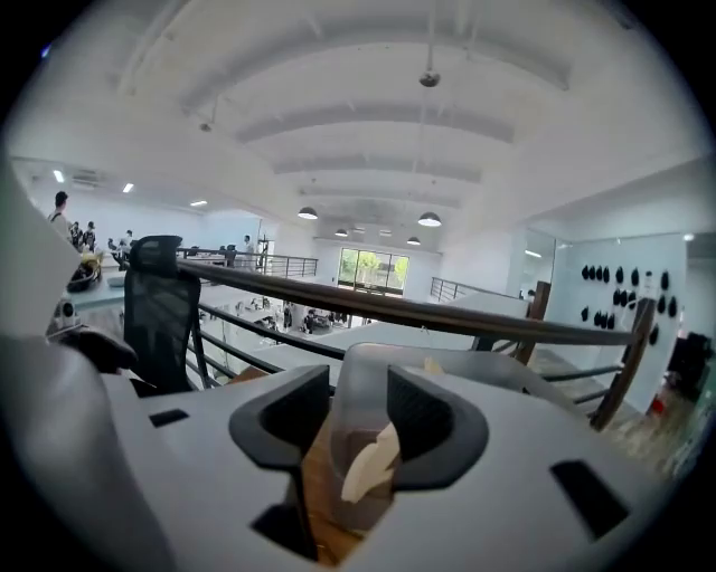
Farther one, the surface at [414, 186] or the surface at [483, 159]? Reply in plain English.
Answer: My answer is the surface at [414, 186].
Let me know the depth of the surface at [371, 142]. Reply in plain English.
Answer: 2.88 metres.
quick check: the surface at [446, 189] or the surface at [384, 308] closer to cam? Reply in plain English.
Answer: It looks like the surface at [384, 308] is nearer.
